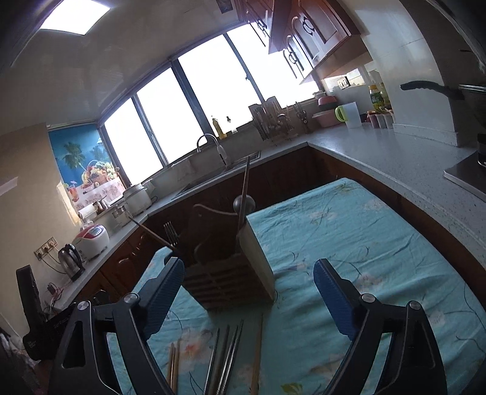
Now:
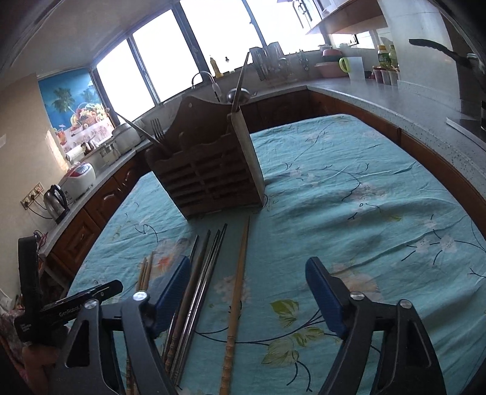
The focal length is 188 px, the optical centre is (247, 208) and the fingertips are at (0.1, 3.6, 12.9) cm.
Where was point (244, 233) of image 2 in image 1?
[258, 328]
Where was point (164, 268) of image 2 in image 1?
[191, 354]
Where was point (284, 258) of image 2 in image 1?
[292, 351]
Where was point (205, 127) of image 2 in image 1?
[216, 236]
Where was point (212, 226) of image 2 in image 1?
[230, 320]
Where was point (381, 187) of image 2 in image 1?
[378, 275]
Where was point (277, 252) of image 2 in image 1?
[286, 346]
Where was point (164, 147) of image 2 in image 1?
[179, 251]
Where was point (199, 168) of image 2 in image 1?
[215, 278]
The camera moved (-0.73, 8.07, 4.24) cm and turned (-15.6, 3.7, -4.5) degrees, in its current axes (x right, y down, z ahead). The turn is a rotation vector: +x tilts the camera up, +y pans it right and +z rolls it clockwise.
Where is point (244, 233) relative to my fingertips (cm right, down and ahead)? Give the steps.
Same point in image 1: (258, 328)
Lens distortion: too large to triangulate
Depth by eye ~ 24.2 cm
Right of the camera = (x - centre x) * depth / focal length = (244 - 247) * 24.2 / 188 = -0.4 cm
Down from the camera = (y - centre y) * depth / focal length = (233 - 208) * 24.2 / 188 = 3.2 cm
Offset = (right, down, depth) - fingertips = (-0.4, 3.2, 24.2) - (0.1, 3.6, 12.9) = (-0.5, -0.4, 11.3) cm
Is that point where the fingertips would close? no
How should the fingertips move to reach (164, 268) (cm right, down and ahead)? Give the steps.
Same point in image 1: (191, 354)
Lens distortion: too large to triangulate
Depth by eye ~ 24.1 cm
Right of the camera ~ -11.9 cm
Down from the camera ~ 8.6 cm
Offset = (right, down, depth) - fingertips = (-11.9, 8.6, 24.1) - (0.1, 3.6, 12.9) = (-12.0, 5.0, 11.2) cm
Is that point where the fingertips would close? no
